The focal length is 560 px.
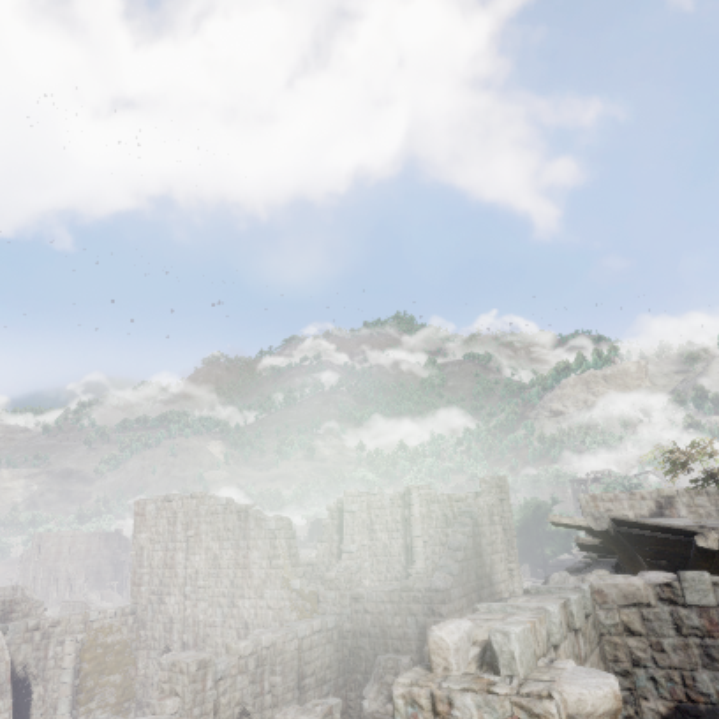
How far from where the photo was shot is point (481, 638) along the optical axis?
18.1ft

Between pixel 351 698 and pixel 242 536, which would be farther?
pixel 242 536

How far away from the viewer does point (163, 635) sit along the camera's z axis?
108ft

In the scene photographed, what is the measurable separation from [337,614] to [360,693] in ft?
10.7

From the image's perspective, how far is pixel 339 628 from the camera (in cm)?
2661

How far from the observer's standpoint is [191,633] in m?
31.1

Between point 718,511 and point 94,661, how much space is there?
31.2 metres

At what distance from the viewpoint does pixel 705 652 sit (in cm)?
906

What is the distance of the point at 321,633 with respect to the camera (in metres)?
25.4

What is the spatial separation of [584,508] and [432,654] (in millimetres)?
24402

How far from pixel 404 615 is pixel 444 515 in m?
10.3

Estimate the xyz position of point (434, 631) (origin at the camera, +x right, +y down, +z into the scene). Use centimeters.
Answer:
(61, 237, 520)

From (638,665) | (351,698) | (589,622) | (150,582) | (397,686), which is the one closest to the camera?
(397,686)

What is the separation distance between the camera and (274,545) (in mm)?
30147

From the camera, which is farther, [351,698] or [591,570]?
[351,698]

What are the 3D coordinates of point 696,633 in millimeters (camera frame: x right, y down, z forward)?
(4896, 4028, 9142)

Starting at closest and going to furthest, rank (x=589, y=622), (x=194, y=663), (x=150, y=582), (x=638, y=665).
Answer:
(x=589, y=622)
(x=638, y=665)
(x=194, y=663)
(x=150, y=582)

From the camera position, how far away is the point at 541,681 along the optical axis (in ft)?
15.8

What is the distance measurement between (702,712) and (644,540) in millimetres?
3123

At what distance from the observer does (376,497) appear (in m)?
38.2

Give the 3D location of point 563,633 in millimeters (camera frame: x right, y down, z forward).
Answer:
(2093, 2885, 6410)

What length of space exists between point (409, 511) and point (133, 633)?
17733 millimetres

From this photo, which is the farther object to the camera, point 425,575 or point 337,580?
point 425,575
